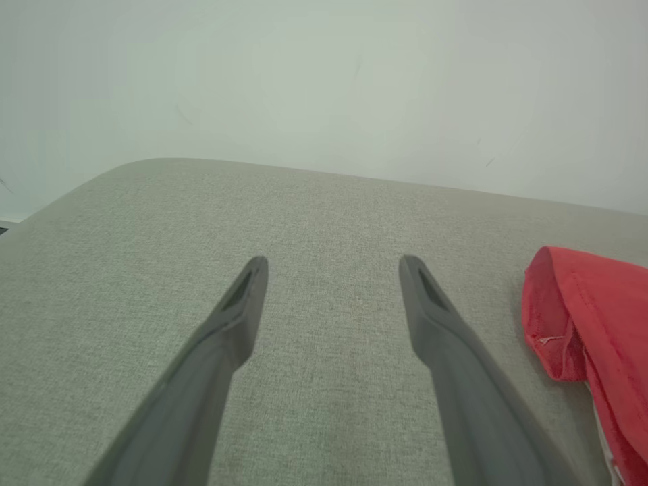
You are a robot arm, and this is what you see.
Of the two, the spot at pixel <353, 247> and the spot at pixel <41, 376>, the one nearest the camera is the spot at pixel <41, 376>.
The straight-line distance between the spot at pixel <370, 165> and the spot at pixel <41, 376> is 0.581 m.
Of the spot at pixel <152, 293> and the spot at pixel <67, 356>, the more distant from the viewpoint is the spot at pixel <152, 293>.
The camera's distance to the spot at pixel <155, 45> comes out to 0.578 m.
